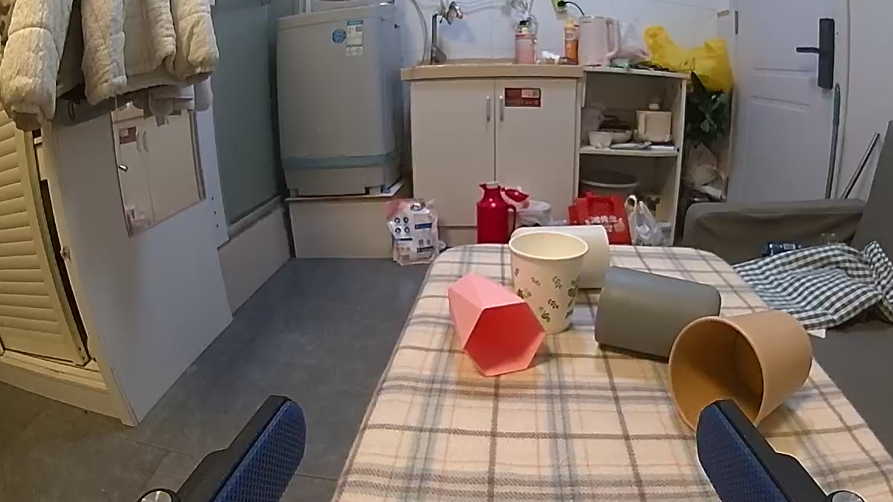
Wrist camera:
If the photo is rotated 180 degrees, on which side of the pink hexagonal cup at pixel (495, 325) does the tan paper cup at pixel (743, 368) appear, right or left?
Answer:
Left.
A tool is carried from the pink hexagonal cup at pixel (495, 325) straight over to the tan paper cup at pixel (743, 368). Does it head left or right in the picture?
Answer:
Right.
